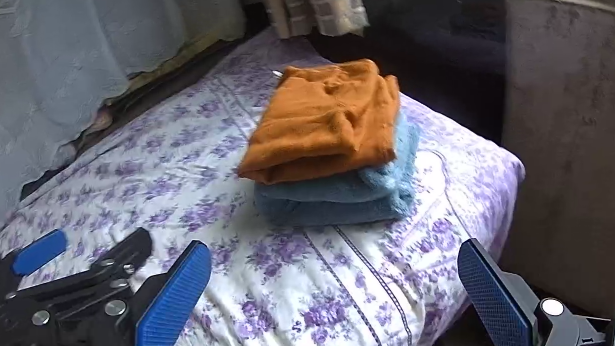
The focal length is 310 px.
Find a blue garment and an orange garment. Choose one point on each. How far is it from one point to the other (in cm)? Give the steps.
Blue garment: at (396, 205), depth ~ 30.4 cm
Orange garment: at (329, 119), depth ~ 30.3 cm
Offset across the image ~ 10.9 cm
Depth offset = 30.4 - 30.3 = 0.1 cm
Straight-line distance = sqrt(offset across the image**2 + depth offset**2) = sqrt(10.9**2 + 0.1**2) = 10.9 cm
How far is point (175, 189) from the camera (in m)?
0.479
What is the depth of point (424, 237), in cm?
29.2
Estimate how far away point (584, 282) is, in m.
0.598
